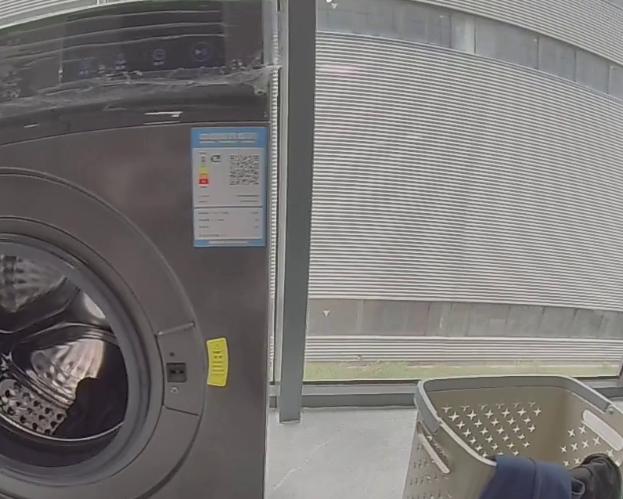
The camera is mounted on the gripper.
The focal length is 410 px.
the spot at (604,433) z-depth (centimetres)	63.2
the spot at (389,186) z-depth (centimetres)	124.3
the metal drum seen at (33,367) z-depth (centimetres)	66.3
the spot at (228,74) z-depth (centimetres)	35.6
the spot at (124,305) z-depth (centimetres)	39.5
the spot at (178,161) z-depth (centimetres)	37.2
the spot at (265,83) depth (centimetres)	36.8
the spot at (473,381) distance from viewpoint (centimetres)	71.0
